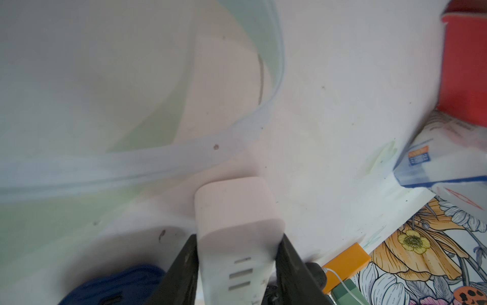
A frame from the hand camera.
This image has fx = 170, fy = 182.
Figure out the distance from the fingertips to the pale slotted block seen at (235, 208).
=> 3.4 cm
